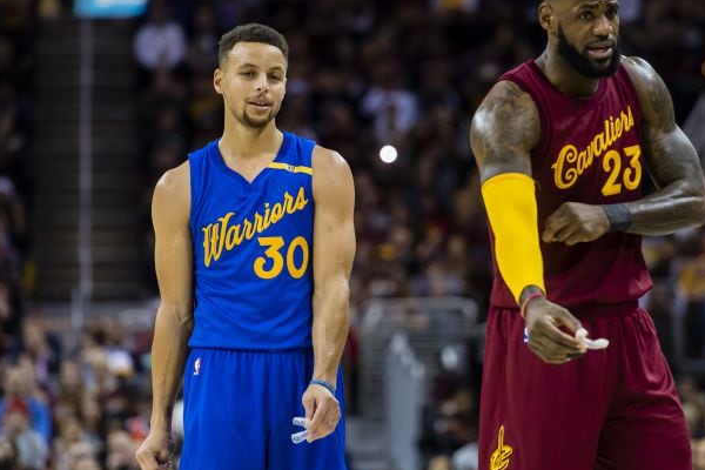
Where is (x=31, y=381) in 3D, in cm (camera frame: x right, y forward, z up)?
(-284, 1626, -129)

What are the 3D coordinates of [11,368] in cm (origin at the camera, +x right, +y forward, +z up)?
(-303, 1633, -118)

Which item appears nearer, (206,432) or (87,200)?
(206,432)

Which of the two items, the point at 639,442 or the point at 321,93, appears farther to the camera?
the point at 321,93

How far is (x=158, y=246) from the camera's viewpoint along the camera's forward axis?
282 inches

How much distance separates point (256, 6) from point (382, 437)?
6779 millimetres

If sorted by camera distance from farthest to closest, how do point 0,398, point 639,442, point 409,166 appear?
point 409,166 → point 0,398 → point 639,442

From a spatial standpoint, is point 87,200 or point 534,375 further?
point 87,200

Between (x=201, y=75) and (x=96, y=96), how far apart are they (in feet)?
8.13

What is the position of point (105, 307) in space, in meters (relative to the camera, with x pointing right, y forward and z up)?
(-2.94, 21.83, -0.86)

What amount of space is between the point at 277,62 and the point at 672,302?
11638 mm

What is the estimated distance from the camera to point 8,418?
602 inches

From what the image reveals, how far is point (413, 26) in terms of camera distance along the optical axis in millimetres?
23426

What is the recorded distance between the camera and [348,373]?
62.6 feet

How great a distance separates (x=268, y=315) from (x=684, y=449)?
167 centimetres

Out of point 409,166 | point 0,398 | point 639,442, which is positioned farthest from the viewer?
point 409,166

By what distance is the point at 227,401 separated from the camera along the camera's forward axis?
696 centimetres

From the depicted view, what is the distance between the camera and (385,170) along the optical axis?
2146 cm

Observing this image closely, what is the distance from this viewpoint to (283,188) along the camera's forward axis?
7081 millimetres

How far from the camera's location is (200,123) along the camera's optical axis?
22.0 m

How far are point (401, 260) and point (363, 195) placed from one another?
4.25 ft

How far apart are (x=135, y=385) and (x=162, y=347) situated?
10.3 meters

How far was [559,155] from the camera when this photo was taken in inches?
275
